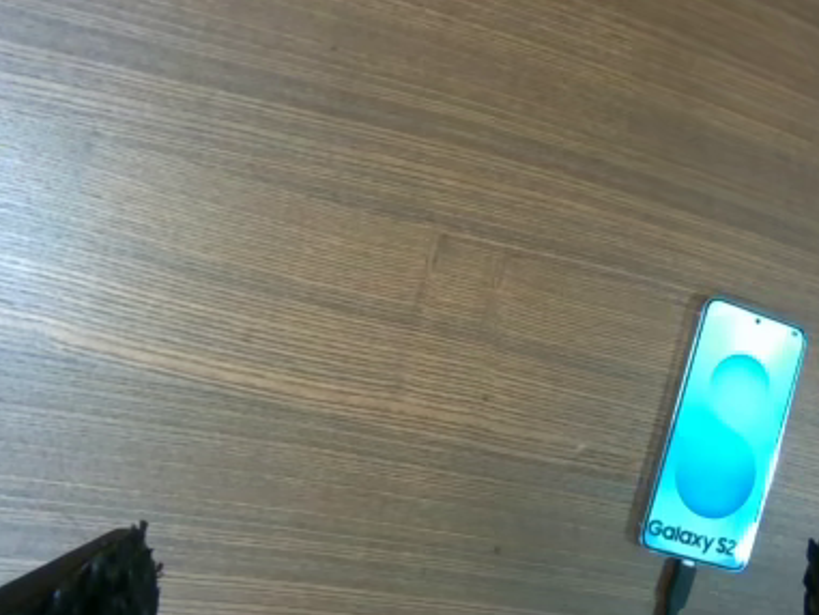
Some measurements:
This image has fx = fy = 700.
<question>how much further does the gripper need to advance to be level with the phone</question>
<answer>About 253 mm, forward only.</answer>
<question>How far laterally do the gripper fingers have to travel to be aligned with the phone?</question>
<answer>Estimate: 128 mm to the right.</answer>
